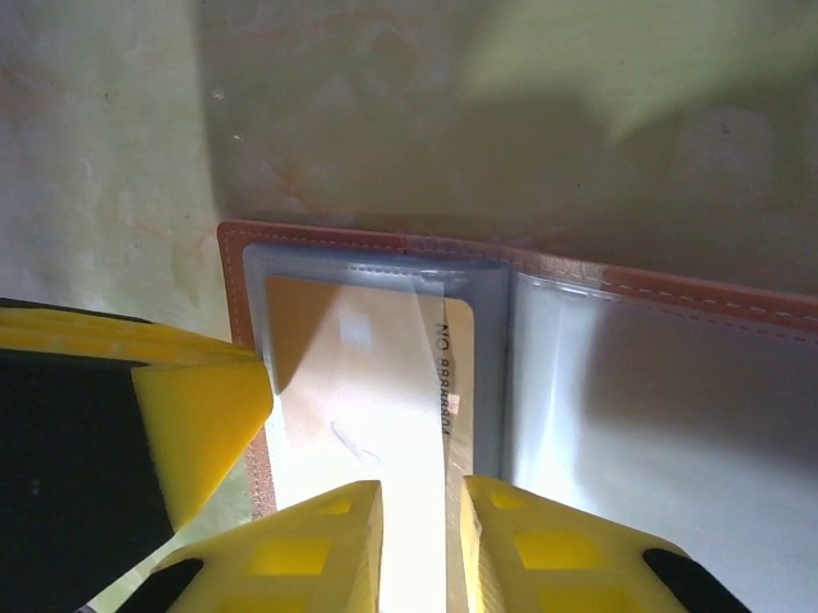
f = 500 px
Is the gripper pointing at the orange-yellow card at (x=358, y=370) tightly enough, meaning within 3 cm? (Y/N)
Y.

What forward advance puts the fingertips level with the orange-yellow card at (x=358, y=370)? I need it in cm. Reply in plain English.
The axial distance from the jaws to the orange-yellow card at (x=358, y=370) is 2.9 cm.

